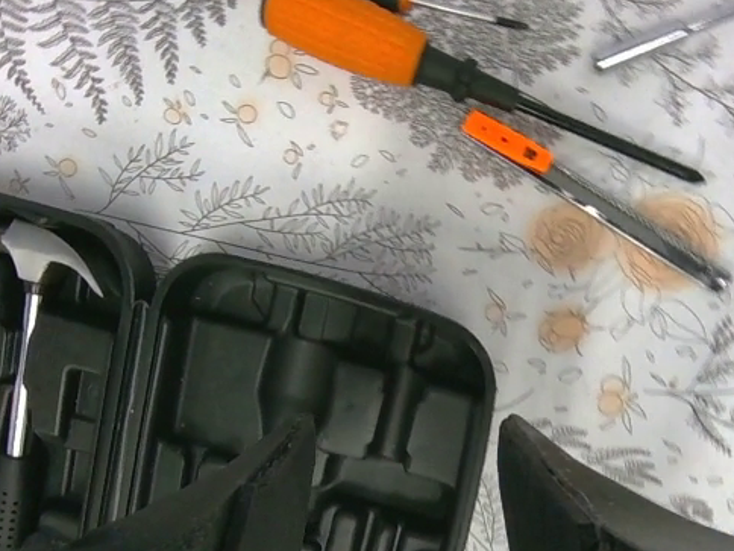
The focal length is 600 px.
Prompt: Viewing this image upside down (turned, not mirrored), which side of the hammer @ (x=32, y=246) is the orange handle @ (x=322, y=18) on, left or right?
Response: left

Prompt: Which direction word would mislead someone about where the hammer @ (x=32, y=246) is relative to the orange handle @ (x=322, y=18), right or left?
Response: right

